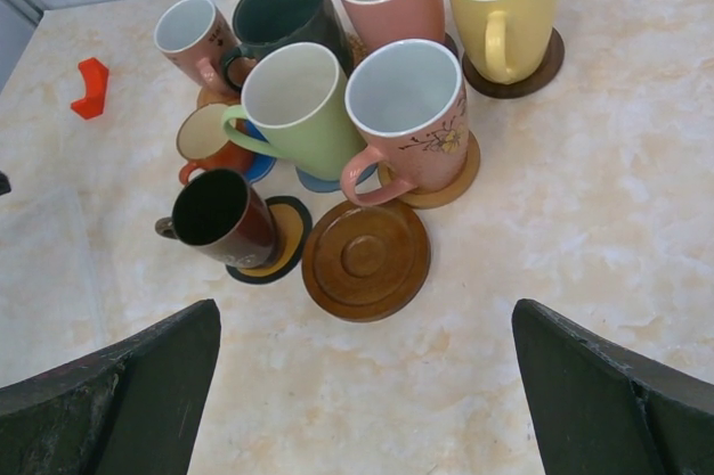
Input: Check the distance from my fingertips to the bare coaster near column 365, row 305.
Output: The fingertips are 24 cm from the bare coaster near column 365, row 305.
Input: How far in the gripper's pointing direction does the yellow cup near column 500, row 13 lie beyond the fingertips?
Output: Estimated 27 cm.
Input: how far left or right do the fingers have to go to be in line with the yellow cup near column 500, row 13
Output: I'd say 9 cm to the right.
